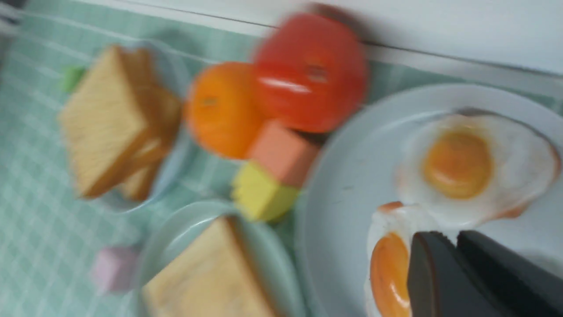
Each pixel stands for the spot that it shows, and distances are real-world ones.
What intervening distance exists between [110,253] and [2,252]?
0.346 meters

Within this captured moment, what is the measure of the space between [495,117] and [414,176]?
58 mm

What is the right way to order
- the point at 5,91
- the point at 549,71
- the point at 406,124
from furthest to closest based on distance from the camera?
1. the point at 5,91
2. the point at 406,124
3. the point at 549,71

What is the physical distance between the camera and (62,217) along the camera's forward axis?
0.526 meters

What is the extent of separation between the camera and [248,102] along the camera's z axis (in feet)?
0.912

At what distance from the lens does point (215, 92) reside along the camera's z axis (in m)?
0.283

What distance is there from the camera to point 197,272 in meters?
0.334

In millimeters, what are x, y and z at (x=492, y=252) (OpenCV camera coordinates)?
(48, 20, 94)

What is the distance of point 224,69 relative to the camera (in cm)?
28.8

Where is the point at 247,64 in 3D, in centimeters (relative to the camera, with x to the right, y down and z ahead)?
(-3.2, -7.6, 30.1)

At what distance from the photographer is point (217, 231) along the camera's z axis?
1.078 feet

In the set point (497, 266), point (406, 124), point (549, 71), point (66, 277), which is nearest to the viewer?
point (497, 266)

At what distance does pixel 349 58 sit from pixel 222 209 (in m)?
0.169

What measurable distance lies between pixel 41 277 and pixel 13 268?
8.7 centimetres

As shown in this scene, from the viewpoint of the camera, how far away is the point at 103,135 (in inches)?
14.83

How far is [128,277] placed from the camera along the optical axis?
0.397 meters

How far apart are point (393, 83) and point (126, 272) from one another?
0.308 m

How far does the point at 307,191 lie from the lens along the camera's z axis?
11.61 inches

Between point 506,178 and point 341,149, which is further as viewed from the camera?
point 341,149

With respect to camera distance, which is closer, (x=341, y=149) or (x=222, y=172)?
(x=341, y=149)

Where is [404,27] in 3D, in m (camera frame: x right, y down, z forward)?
(0.069, -0.083, 0.241)

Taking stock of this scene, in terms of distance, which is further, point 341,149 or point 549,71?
point 341,149

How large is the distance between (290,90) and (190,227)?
0.193 meters
